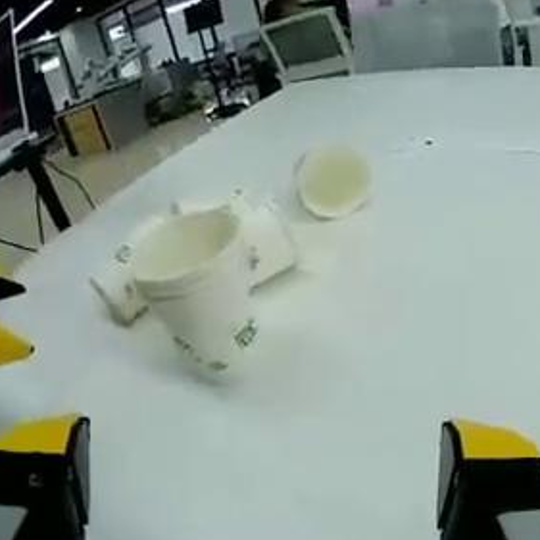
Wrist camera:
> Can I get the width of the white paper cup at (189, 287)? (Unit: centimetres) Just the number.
5.8
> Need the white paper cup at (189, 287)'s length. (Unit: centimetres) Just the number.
10.5
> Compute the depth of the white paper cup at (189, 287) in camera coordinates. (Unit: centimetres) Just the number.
21.2
